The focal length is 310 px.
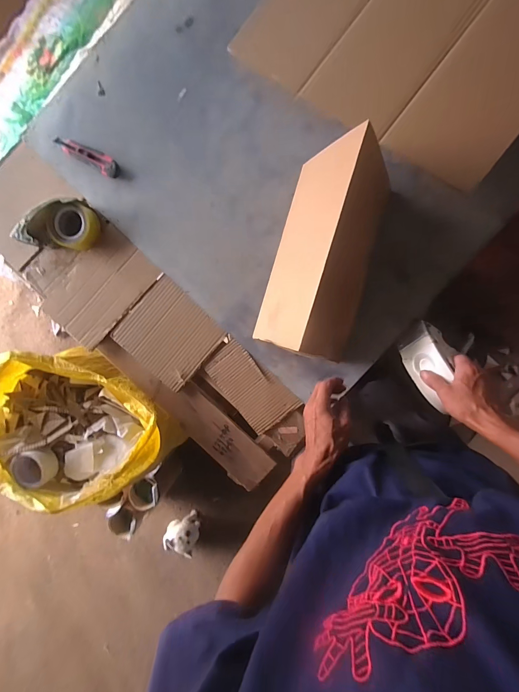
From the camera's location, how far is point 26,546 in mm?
1624

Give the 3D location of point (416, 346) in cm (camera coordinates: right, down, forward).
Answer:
(28.7, 0.1, 56.8)

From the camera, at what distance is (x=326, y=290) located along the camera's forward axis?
52.7 centimetres

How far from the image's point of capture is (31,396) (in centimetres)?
77.6

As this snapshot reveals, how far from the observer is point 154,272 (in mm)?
701

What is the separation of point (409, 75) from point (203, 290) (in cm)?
59.5

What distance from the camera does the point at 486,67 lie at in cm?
58.2

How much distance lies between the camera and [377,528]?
1.169ft

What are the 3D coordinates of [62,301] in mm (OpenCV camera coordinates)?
(-452, -103, 713)

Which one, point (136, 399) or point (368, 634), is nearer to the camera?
point (368, 634)

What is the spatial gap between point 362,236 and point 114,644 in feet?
7.152

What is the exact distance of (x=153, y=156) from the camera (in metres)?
0.696

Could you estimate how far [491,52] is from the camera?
1.907 ft

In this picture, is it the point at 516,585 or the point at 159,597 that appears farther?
the point at 159,597

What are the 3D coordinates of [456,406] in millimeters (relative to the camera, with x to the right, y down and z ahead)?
(301, 92, 475)

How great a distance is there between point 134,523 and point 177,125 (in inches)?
50.87

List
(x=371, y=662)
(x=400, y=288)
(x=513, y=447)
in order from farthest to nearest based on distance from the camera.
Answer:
(x=400, y=288), (x=513, y=447), (x=371, y=662)

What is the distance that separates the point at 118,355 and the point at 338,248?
1.771 ft

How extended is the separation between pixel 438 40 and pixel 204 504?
69.00 inches

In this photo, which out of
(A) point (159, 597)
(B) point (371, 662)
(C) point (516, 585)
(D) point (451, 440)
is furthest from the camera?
(A) point (159, 597)

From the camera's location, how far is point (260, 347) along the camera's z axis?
693 mm

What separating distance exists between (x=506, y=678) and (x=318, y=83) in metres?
0.858
